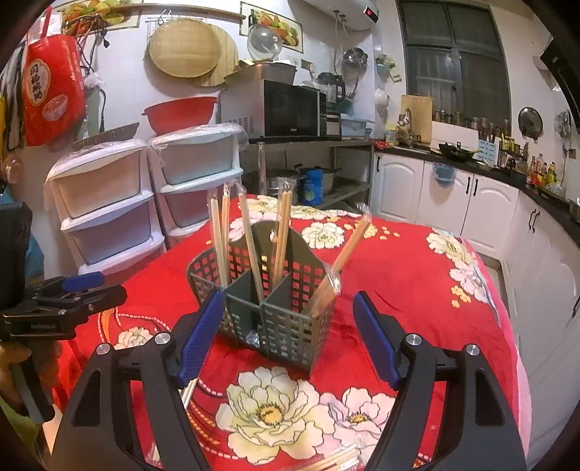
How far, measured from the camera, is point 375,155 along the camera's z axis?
5.275 ft

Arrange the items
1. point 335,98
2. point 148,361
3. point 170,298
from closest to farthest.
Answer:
point 148,361 < point 170,298 < point 335,98

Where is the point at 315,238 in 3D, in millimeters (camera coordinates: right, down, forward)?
(65, 2, 521)

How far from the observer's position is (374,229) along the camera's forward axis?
0.551m

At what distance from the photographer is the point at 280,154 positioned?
1394mm

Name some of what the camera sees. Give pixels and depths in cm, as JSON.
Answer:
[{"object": "caddy", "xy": [264, 304], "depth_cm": 21.3}]

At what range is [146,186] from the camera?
61.9 centimetres

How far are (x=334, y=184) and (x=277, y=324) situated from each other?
4.936 ft

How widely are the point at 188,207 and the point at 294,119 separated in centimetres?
61.2

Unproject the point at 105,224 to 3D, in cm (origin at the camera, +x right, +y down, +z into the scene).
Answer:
(-56.3, -4.3, 51.4)

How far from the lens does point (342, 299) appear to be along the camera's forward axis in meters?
0.345

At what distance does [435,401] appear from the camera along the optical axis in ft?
0.549

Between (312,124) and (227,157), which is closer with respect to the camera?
(227,157)

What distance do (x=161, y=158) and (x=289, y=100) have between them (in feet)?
2.011

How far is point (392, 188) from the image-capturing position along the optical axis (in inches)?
64.11

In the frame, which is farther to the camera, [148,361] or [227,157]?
[227,157]

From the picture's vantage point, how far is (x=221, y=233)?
29.7 centimetres

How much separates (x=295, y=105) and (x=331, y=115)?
1.063 feet
